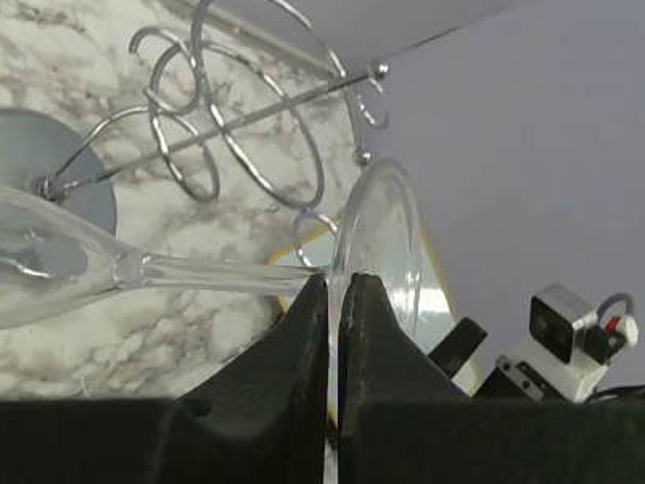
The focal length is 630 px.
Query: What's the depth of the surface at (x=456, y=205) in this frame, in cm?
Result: 99.8 cm.
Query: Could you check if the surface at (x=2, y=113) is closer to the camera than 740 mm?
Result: Yes.
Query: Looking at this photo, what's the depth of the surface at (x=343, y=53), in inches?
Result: 40.1 in.
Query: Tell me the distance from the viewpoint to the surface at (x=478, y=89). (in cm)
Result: 98.1 cm.
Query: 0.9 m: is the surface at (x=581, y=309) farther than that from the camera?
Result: No.
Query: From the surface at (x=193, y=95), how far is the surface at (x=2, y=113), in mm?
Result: 254 mm.
